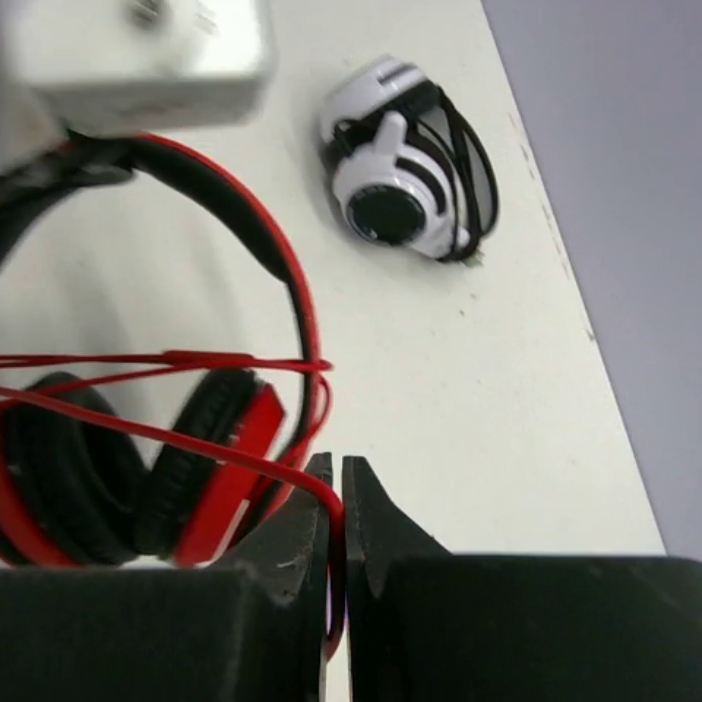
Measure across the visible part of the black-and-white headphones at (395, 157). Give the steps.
True span ≈ 18.2 cm
Endpoints: (340, 87), (472, 255)
Apparent span = √((472 - 340)² + (255 - 87)²) = 214 px
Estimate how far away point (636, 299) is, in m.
0.640
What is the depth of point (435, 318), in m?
0.544
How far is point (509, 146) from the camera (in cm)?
65.1
